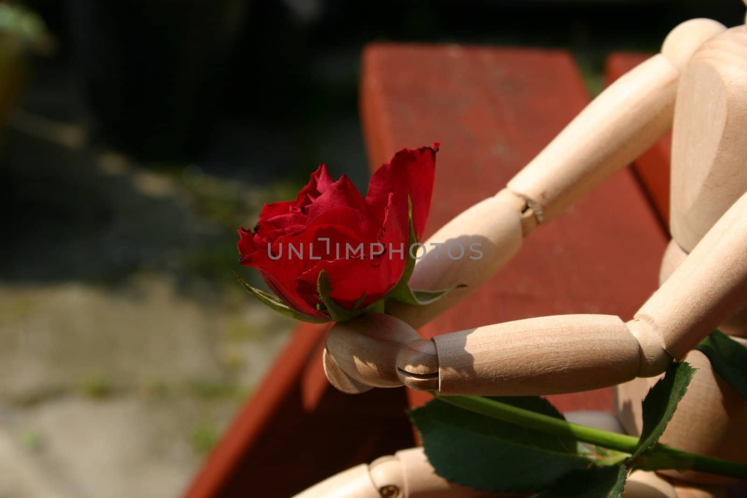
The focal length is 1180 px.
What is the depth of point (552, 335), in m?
0.231
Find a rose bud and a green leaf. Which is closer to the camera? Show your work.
Rose bud: pixel (342, 240), depth ≈ 22.3 cm
Green leaf: pixel (495, 447), depth ≈ 26.3 cm
Depths: 22.3 < 26.3
Closer: rose bud
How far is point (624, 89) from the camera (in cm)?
27.8
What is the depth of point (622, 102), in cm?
27.6
